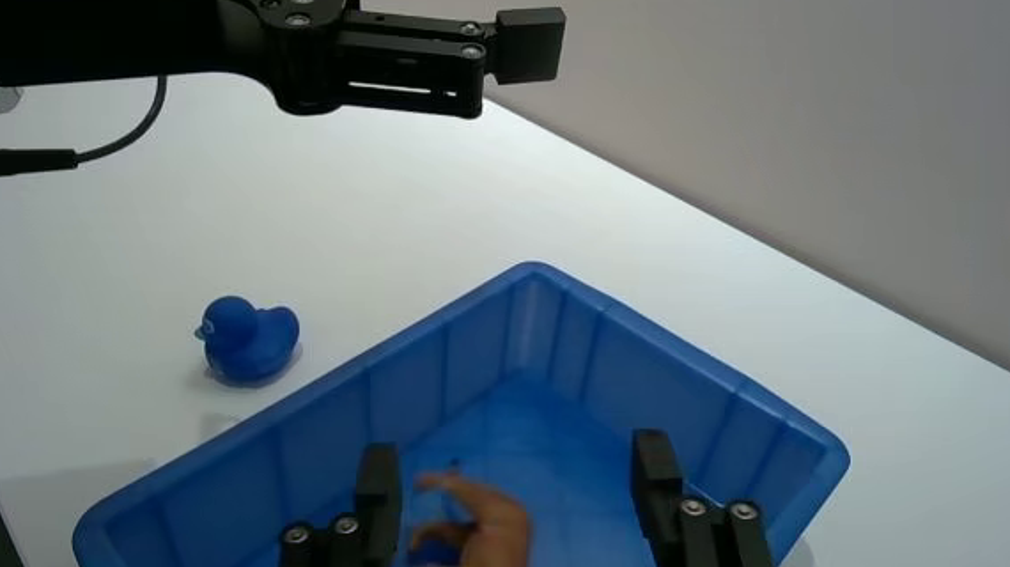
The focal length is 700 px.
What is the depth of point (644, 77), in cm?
57.5
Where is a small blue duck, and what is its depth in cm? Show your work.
Location: (247, 339)
Edges: (195, 330), (292, 352)
Size in pixels = sqrt((292 - 195)^2 + (352 - 330)^2) = 99 px
Actual size ≈ 5.1 cm
Distance = focal length * actual size / size in pixels = 700 * 5.1 / 99 = 36.1 cm
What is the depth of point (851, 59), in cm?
45.4
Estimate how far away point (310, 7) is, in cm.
16.8
